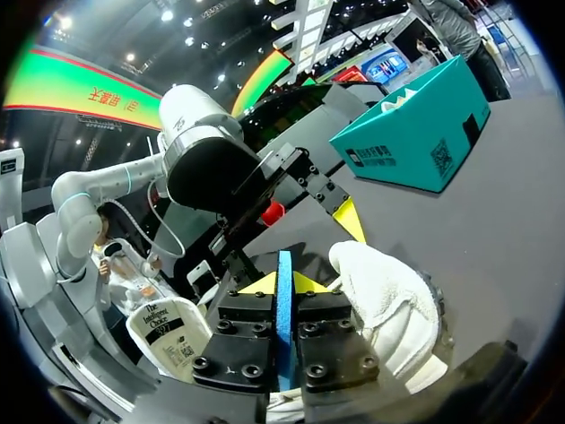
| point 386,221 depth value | 27.8 cm |
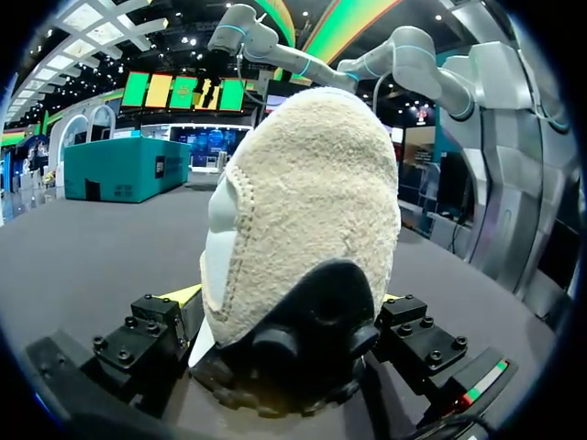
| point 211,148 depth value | 574.1 cm |
